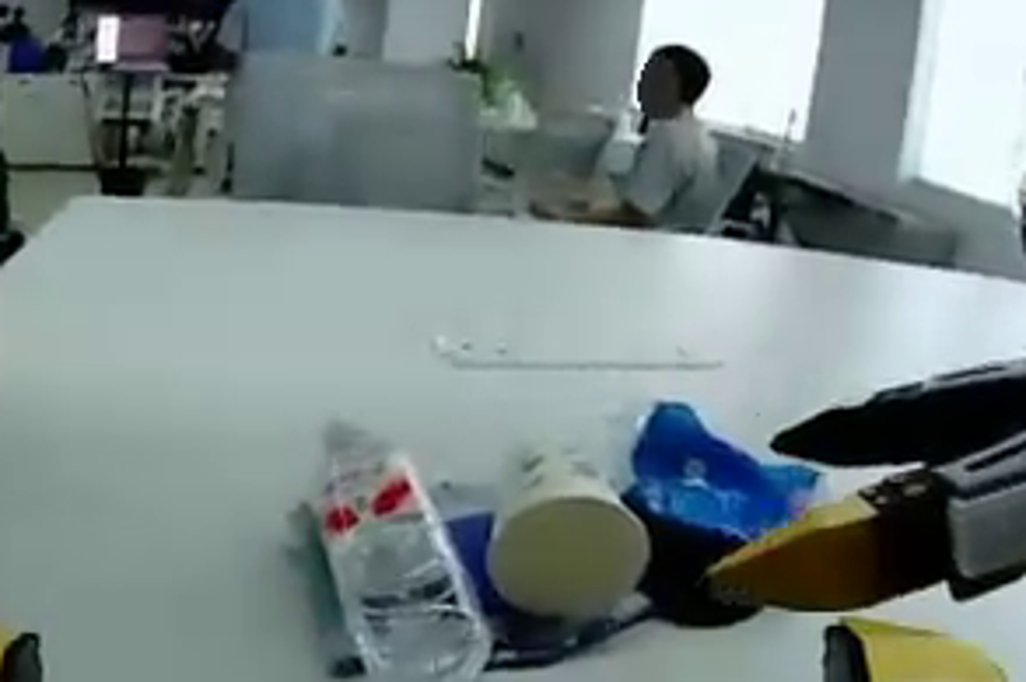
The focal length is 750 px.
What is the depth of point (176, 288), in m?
0.739
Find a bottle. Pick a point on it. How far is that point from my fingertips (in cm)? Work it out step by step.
Where the fingertips would meet: at (394, 614), depth ≈ 12.4 cm
Bottle: at (397, 575), depth ≈ 31.0 cm
Forward = object depth − fingertip depth = 31.0 − 12.4 = 18.6 cm
Right of the fingertips ≈ -0.3 cm
Down from the fingertips ≈ 5.6 cm
Total distance = √(forward² + right² + down²) = √(18.6² + (-0.3)² + 5.6²) = 19.4 cm
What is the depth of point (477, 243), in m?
1.057
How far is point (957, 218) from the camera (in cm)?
222.5
